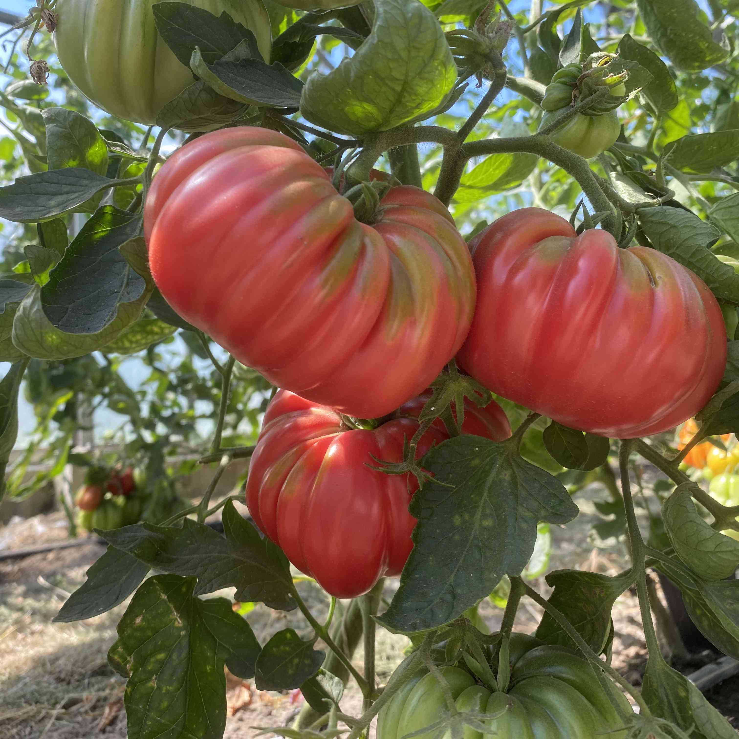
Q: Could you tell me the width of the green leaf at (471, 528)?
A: 4.6 cm
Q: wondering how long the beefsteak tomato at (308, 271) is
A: 11.1 cm
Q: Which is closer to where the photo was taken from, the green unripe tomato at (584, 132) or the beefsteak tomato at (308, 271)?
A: the beefsteak tomato
